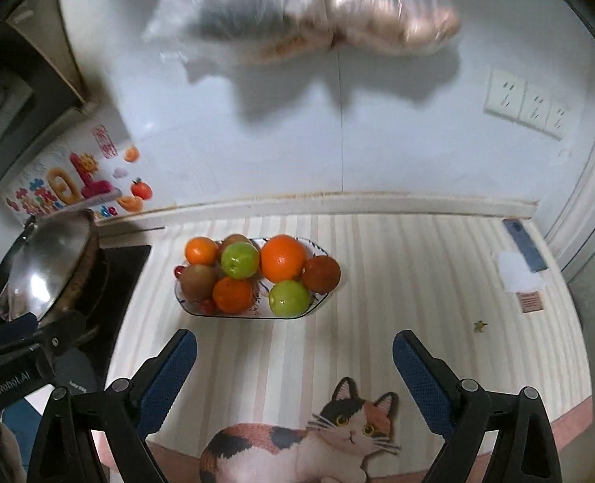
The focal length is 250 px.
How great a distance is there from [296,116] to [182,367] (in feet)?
1.266

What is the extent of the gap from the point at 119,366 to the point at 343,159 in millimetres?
564

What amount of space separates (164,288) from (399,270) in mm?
444

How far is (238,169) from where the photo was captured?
0.460 m

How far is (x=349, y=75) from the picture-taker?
31.3 centimetres

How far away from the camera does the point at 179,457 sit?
232 mm

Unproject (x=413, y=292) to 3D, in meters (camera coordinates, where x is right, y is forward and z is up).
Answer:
(0.194, 0.380, -0.082)

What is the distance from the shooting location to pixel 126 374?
0.322 m

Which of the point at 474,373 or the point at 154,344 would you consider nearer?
the point at 474,373

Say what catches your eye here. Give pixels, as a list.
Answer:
- oval glass plate (319, 250)
- phone (524, 245)

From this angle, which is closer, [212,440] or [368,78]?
[212,440]

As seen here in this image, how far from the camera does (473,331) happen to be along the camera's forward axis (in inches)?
12.45

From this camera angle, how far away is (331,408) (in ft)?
0.916

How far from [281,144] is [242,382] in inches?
15.36

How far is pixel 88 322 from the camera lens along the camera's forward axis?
0.373 metres

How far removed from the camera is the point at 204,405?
0.291 m

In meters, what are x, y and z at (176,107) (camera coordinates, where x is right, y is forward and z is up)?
(-0.205, 0.352, 0.236)

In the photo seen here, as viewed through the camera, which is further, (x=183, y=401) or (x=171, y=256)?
(x=171, y=256)
